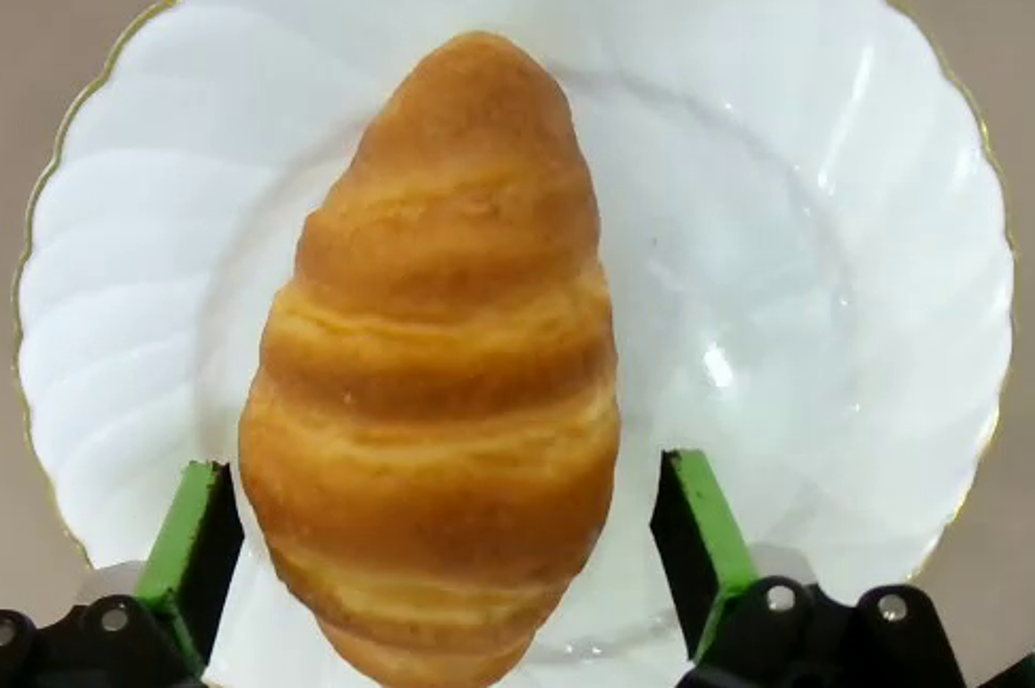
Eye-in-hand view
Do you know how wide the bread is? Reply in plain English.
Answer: Somewhere near 2.4 inches.
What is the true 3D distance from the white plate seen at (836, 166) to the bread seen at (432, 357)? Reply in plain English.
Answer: Looks like 3.4 inches.
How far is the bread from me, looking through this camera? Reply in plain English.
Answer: I'd say 4.5 inches.
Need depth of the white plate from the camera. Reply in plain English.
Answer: It's about 5.1 inches away.
